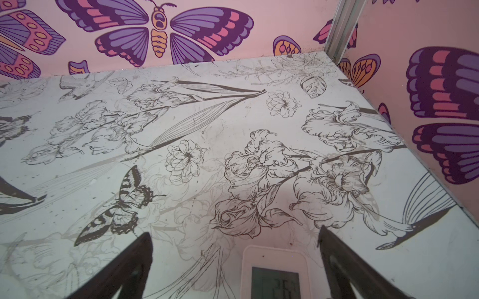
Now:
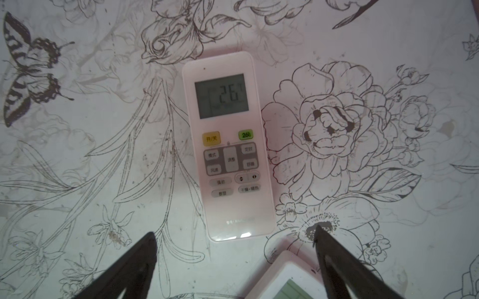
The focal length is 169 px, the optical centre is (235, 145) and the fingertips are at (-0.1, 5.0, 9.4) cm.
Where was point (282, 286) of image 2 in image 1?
out of view
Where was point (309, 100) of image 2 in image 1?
out of view
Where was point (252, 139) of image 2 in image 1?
out of view
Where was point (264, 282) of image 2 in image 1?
out of view
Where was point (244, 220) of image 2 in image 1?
out of view
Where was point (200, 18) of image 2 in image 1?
[262, 206]
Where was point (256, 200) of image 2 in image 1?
out of view
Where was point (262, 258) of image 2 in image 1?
out of view
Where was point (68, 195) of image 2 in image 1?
out of view
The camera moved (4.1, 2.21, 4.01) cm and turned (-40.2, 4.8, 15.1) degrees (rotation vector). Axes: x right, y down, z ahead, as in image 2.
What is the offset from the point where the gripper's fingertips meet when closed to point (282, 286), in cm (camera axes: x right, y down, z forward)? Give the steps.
Same point in image 1: out of view, so can't triangulate
Depth by eye ~ 13.1 cm
Right of the camera ~ 3.7 cm
Down from the camera ~ 10.3 cm
From the fingertips = (right, down, depth) - fingertips = (3.7, 10.3, 13.1) - (-0.1, 5.0, 9.4) = (3.8, 5.3, 3.7) cm
If I closed now, would that point be between the fingertips? no
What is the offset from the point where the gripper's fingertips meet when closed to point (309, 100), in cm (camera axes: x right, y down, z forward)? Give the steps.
Same point in image 1: out of view, so can't triangulate
Depth by eye ~ 14.0 cm
Right of the camera ~ 6.2 cm
Down from the camera ~ -3.5 cm
From the fingertips = (right, down, depth) - fingertips = (6.2, -3.5, 14.0) - (-0.1, 5.0, 9.4) = (6.3, -8.5, 4.6) cm
If I closed now, would that point be between the fingertips? no
